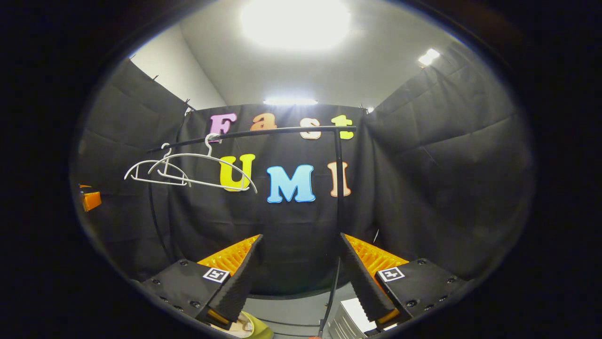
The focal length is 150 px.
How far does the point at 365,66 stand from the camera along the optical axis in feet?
4.888

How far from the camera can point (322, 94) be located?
2266mm

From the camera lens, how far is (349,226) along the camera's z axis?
100.7 centimetres

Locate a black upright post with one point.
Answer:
[340, 188]

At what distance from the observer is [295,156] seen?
111.9 cm

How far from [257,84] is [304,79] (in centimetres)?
77.6

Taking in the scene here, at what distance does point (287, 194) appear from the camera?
1.048 meters

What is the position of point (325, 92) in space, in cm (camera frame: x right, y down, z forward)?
(40.0, -155.6, 219.7)

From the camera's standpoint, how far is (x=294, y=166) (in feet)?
3.603

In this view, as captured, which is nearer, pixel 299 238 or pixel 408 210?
pixel 408 210

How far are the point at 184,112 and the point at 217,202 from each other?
1.096m

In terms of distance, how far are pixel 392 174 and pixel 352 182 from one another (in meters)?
0.309

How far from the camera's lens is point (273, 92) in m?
2.226

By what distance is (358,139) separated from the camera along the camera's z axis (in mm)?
1192

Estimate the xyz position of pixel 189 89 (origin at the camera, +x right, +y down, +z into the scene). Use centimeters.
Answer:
(-149.0, -124.9, 125.5)

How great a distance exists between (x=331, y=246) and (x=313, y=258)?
0.566 feet

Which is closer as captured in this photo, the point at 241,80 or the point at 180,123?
the point at 180,123

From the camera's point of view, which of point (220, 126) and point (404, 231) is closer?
point (404, 231)
